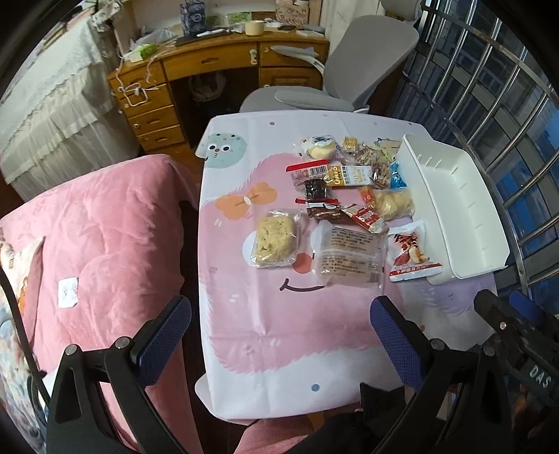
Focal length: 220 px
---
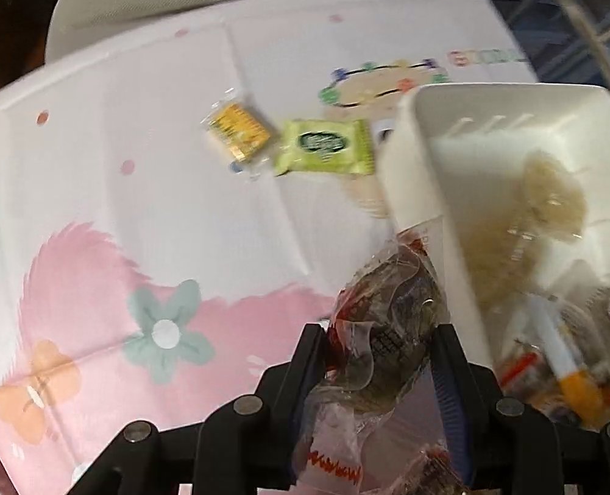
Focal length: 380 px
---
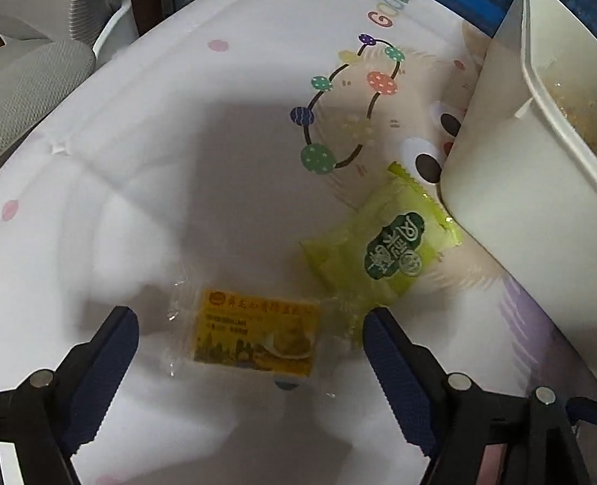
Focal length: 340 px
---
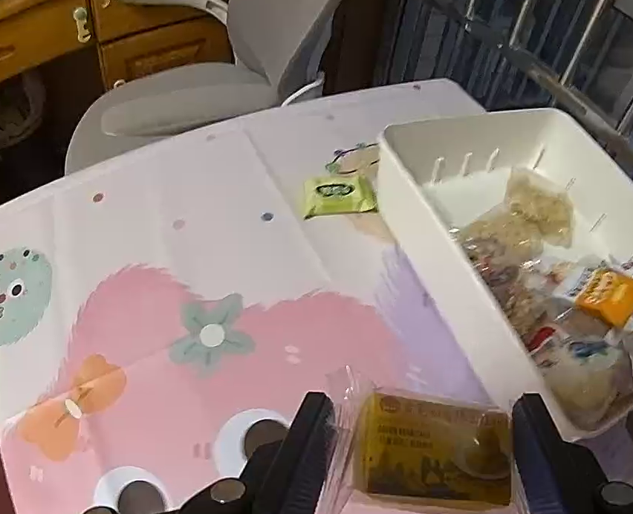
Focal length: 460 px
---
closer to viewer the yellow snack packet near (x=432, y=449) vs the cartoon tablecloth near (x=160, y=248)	The yellow snack packet.
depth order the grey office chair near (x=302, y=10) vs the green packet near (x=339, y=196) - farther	The grey office chair.
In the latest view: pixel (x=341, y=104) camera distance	58 cm.
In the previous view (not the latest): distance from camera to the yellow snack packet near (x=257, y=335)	11 cm.
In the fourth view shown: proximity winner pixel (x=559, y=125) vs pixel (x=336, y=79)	Pixel (x=559, y=125).
